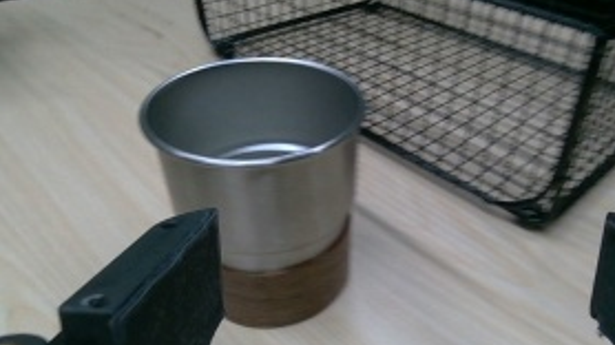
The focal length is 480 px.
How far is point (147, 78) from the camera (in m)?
0.371
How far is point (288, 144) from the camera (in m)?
0.214
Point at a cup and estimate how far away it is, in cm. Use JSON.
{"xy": [251, 120], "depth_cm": 20.9}
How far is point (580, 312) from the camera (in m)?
0.207
